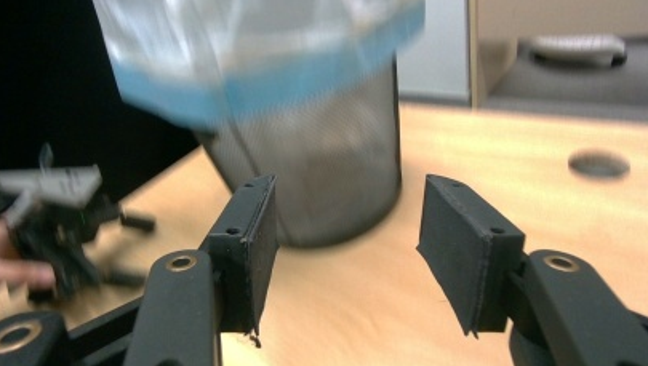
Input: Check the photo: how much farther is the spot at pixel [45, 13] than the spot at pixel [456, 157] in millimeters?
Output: 619 millimeters
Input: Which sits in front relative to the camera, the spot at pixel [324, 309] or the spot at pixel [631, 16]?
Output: the spot at pixel [324, 309]
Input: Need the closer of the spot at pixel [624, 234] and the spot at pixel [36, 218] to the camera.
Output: the spot at pixel [624, 234]
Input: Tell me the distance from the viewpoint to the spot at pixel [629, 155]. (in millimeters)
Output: 350 millimeters
